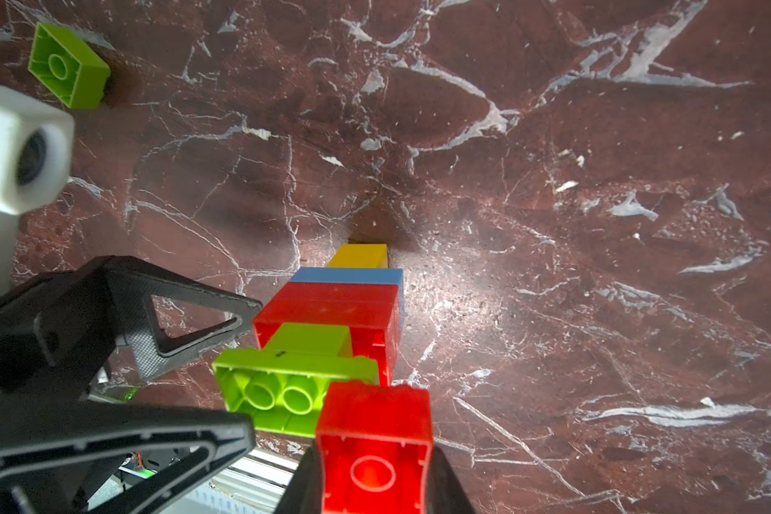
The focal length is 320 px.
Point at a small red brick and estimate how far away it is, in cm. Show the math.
Position in the image: (375, 434)
Edge pixels: (316, 445), (431, 457)
Size in the image = sqrt((431 - 316)^2 + (457 - 445)^2) = 116 px
True size ≈ 3.2 cm
Depth = focal length * true size / size in the image = 320 * 3.2 / 116 = 8.8 cm
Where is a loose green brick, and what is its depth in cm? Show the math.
Position in the image: (67, 64)
Edge pixels: (46, 87), (87, 44)
Size in the image = sqrt((87 - 46)^2 + (87 - 44)^2) = 59 px
True size ≈ 3.8 cm
Depth = focal length * true size / size in the image = 320 * 3.8 / 59 = 20.6 cm
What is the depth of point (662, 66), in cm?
16.0
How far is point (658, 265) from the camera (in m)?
0.197
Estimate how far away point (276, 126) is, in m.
0.212
